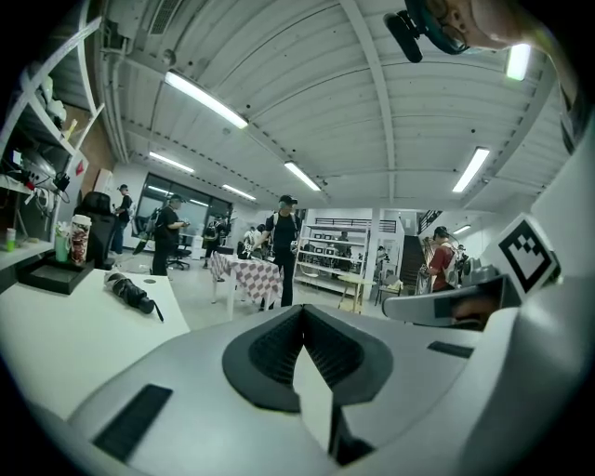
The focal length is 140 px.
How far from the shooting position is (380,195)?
3565 millimetres

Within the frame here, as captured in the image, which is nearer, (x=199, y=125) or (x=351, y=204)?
(x=199, y=125)

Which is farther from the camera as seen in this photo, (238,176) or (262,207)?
(262,207)

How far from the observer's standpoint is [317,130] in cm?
191.0

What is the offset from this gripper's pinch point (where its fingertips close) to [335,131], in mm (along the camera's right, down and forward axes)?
(544, -1704, 1756)

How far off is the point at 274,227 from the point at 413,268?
6513 millimetres

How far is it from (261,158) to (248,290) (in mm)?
2792

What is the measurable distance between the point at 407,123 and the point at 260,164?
119.51 inches

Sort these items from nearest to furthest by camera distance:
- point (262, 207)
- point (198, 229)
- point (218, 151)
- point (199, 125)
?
point (199, 125) → point (218, 151) → point (198, 229) → point (262, 207)

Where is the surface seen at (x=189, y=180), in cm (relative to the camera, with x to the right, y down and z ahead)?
(-383.3, -193.7, 393.5)

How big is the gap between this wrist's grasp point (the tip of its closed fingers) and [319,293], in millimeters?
3652

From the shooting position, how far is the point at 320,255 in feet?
13.256

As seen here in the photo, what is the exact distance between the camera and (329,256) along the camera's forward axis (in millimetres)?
3829

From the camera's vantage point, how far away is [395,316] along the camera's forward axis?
128 millimetres

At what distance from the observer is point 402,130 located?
1467 mm

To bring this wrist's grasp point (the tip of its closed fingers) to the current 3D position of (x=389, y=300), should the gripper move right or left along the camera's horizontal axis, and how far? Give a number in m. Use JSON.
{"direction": "right", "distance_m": 0.092}

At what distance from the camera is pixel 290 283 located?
2.121m

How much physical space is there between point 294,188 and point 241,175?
1.654 meters

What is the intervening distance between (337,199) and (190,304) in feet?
14.621

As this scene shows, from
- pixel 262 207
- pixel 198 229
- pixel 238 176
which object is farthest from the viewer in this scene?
pixel 262 207

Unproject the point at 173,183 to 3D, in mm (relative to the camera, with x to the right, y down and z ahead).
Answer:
(-4357, -1830, 3694)

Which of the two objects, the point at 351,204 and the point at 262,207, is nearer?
the point at 351,204

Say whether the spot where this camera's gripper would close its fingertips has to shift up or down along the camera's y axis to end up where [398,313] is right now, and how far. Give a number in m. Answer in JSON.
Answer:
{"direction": "down", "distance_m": 0.033}

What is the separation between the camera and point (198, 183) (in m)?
4.138

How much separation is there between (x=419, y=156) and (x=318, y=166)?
6.601 feet

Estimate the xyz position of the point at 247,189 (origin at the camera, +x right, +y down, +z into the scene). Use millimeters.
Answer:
(-1746, -1593, 4412)

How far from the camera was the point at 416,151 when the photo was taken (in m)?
1.722
